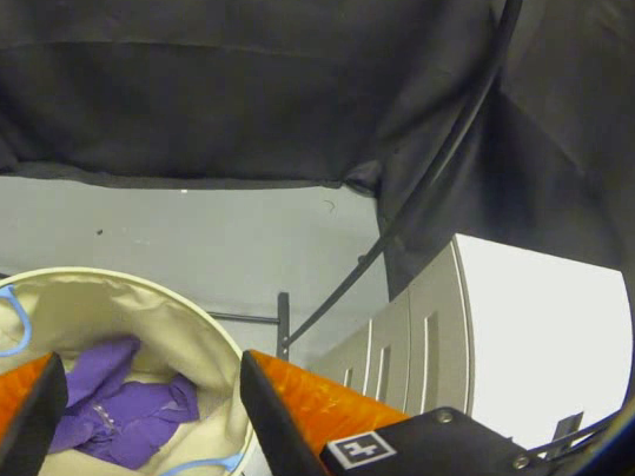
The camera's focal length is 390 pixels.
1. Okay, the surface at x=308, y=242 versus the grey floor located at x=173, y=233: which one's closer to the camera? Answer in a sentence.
Out of the surface at x=308, y=242 and the grey floor located at x=173, y=233, closest to the camera is the grey floor located at x=173, y=233.
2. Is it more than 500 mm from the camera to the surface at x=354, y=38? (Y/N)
Y.
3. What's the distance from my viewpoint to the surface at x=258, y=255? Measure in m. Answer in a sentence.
The surface at x=258, y=255 has a depth from the camera of 1.054 m.
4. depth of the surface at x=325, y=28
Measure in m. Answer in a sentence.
The z-distance from the camera to the surface at x=325, y=28 is 0.889 m.
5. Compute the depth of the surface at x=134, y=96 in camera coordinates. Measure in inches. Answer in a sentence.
From where the picture was taken, the surface at x=134, y=96 is about 34.3 in away.
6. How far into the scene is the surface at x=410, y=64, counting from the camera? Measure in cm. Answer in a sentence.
The camera sees the surface at x=410, y=64 at a depth of 105.8 cm.
